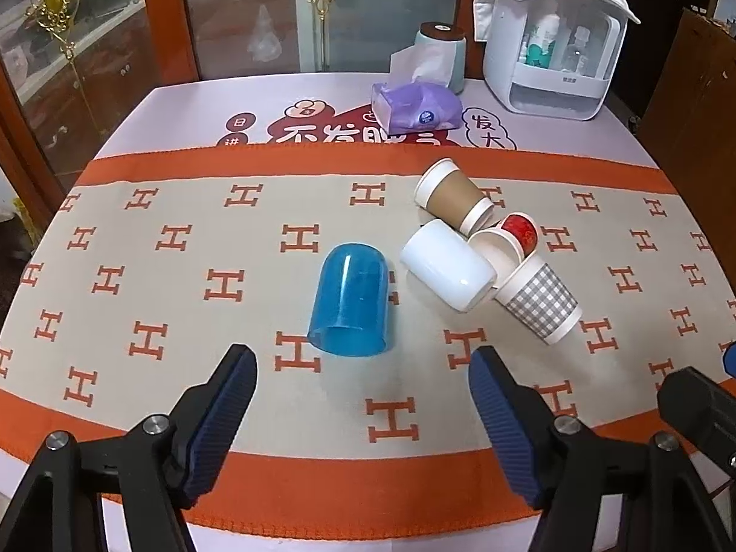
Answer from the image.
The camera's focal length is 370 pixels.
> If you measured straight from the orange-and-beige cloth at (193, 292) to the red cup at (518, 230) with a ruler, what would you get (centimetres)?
38.8 cm
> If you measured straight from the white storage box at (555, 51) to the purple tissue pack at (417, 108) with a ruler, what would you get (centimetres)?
33.7 cm
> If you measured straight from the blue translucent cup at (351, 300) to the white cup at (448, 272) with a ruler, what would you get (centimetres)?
10.7 cm
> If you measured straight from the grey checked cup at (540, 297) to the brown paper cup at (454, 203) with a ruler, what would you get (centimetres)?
16.0 cm
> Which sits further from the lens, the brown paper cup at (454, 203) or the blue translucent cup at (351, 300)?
the brown paper cup
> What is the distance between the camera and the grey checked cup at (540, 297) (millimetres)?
351 mm
